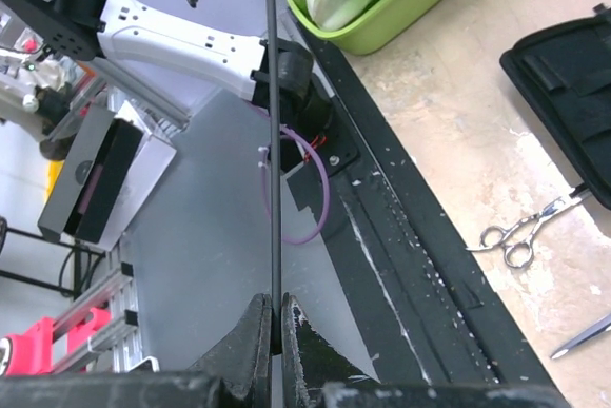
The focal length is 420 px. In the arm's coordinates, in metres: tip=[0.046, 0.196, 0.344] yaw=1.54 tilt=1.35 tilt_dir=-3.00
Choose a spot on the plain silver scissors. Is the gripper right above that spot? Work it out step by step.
Plain silver scissors: at (579, 194)
Spot straight below the gripper: (494, 380)
Offset right in the picture ≈ 0.108 m
Offset up in the picture ≈ 0.164 m
Picture right, in the arm's axes = (cos(yaw), sin(yaw)) = (cos(1.54), sin(1.54)) = (0.031, 1.000)
Picture up, in the arm's axes = (-sin(yaw), cos(yaw)) = (-1.000, 0.031)
Move = offset right · picture right + offset up · picture up = 0.108 · (0.031, 1.000) + 0.164 · (-1.000, 0.031) = (-0.161, 0.113) m
Goal = tip + move = (0.046, 0.196) + (-0.161, 0.113) = (-0.115, 0.309) m
Distance to move = √((-0.161)² + 0.113²) = 0.197 m
Lined up (within 0.02 m)? 0.197 ≥ 0.02, so no
